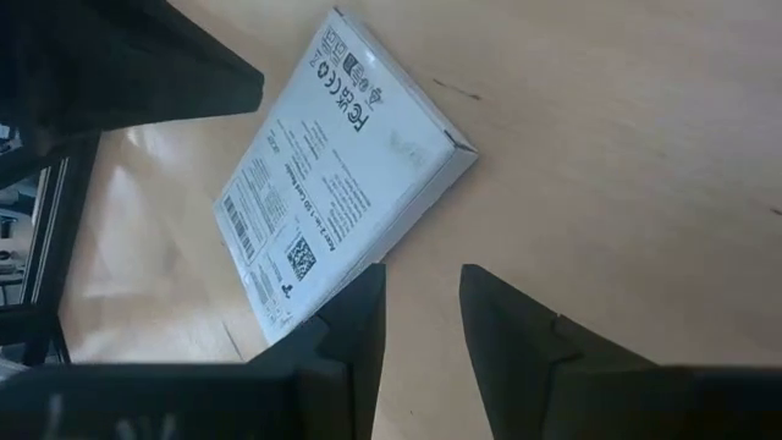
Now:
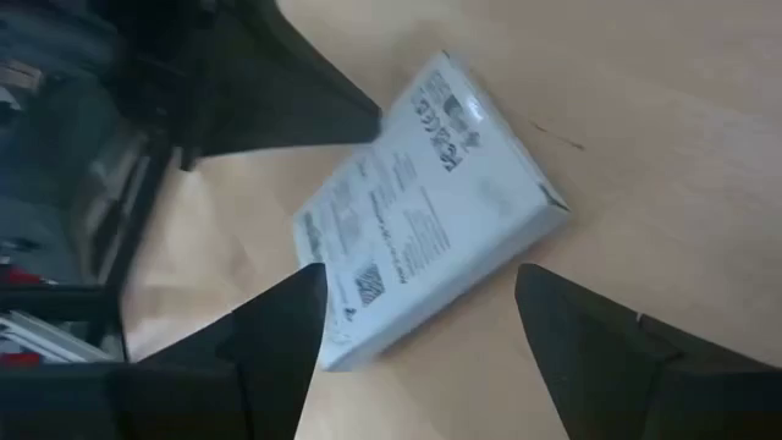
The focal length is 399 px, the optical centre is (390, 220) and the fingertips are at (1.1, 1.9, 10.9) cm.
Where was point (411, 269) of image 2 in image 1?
[338, 235]
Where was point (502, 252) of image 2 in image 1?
[420, 203]
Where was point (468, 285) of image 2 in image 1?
[394, 242]
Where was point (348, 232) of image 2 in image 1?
[271, 209]
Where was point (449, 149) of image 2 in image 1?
[354, 109]
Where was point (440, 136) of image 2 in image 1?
[344, 97]
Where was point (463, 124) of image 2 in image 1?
[365, 81]
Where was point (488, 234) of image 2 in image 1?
[404, 187]
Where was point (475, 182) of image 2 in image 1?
[385, 138]
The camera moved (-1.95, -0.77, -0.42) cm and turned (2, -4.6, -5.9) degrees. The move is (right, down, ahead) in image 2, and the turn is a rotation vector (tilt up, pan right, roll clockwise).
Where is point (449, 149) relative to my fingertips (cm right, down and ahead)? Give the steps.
In image 1: (354, 109)
Lens distortion: small
Corrected for the turn = (354, 109) rotated by (-2, 4.6, 5.9) degrees = (397, 123)
Shift in x = 397 - 449 = -52 px
Pixels from centre = 397 - 390 = 7 px
Depth = (focal length * move right - pixels from centre * move ahead) / shift = (399 * (-1.95) - 7 * (-0.42)) / (-52) = (-778.05 - (-2.94)) / (-52) = -775.11 / (-52) = 14.9 cm
Right of the camera = (x - centre x) * depth / focal length = (449 - 390) * 14.9 / 399 = 2.2 cm
Down from the camera = (y - centre y) * depth / focal length = (149 - 220) * 14.9 / 399 = -2.7 cm
Offset = (right, down, depth) - fingertips = (2.2, -2.7, 14.9) - (1.1, 1.9, 10.9) = (1.1, -4.6, 4.0) cm
Would closing now pinch that exact spot? no
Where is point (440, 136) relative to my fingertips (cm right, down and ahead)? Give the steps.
In image 1: (344, 97)
Lens distortion: small
Corrected for the turn = (344, 97) rotated by (-2, 4.6, 5.9) degrees = (388, 110)
Shift in x = 388 - 440 = -52 px
Pixels from centre = 388 - 390 = -2 px
Depth = (focal length * move right - pixels from centre * move ahead) / shift = (399 * (-1.95) - (-2) * (-0.42)) / (-52) = (-778.05 - 0.84) / (-52) = -778.89 / (-52) = 15.0 cm
Right of the camera = (x - centre x) * depth / focal length = (440 - 390) * 15.0 / 399 = 1.9 cm
Down from the camera = (y - centre y) * depth / focal length = (136 - 220) * 15.0 / 399 = -3.2 cm
Offset = (right, down, depth) - fingertips = (1.9, -3.2, 15.0) - (1.1, 1.9, 10.9) = (0.8, -5.1, 4.1) cm
Would closing now pinch that exact spot? no
